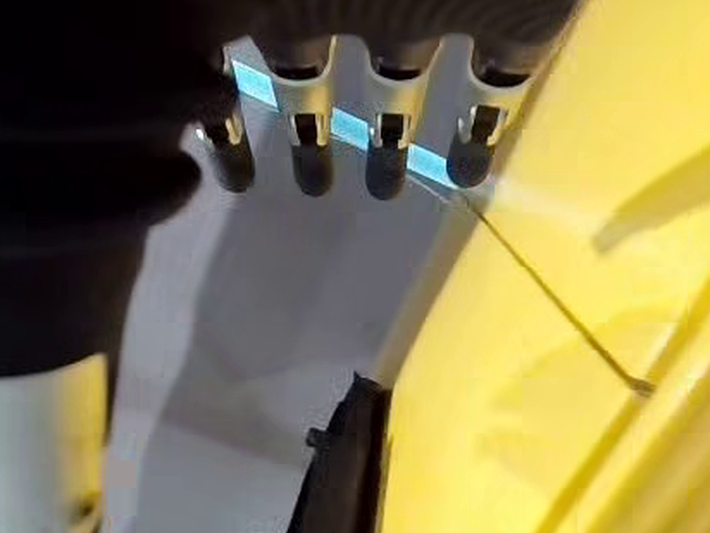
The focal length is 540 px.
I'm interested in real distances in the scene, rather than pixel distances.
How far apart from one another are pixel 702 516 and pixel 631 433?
0.070 feet

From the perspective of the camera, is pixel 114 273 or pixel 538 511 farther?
pixel 538 511

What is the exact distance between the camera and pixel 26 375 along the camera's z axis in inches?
2.79

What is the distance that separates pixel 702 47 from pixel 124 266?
18.4cm

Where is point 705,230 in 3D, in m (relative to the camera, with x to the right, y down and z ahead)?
(0.079, -0.008, 0.129)

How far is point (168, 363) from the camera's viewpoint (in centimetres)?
83.2

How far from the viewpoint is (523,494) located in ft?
0.50

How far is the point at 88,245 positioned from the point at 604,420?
11.8 centimetres

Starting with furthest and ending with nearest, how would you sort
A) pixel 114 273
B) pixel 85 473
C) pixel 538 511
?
pixel 538 511 > pixel 85 473 > pixel 114 273

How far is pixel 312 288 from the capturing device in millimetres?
807

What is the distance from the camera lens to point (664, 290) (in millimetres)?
132

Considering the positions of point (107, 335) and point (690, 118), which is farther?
point (690, 118)

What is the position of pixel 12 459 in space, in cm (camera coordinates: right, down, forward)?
(-5.4, 3.0, 8.1)

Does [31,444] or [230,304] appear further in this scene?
[230,304]

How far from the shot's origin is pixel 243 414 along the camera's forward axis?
848 millimetres

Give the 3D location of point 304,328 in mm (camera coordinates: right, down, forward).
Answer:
(-78, 95, 819)

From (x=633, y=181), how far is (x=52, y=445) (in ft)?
0.57

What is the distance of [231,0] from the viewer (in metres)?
0.07

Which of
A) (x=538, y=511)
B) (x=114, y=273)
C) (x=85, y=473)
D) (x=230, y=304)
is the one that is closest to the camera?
(x=114, y=273)

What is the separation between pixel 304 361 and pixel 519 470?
2.250ft

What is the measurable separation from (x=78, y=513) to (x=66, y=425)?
0.148ft

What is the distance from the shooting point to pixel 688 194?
144 millimetres

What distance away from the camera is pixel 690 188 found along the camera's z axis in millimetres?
144
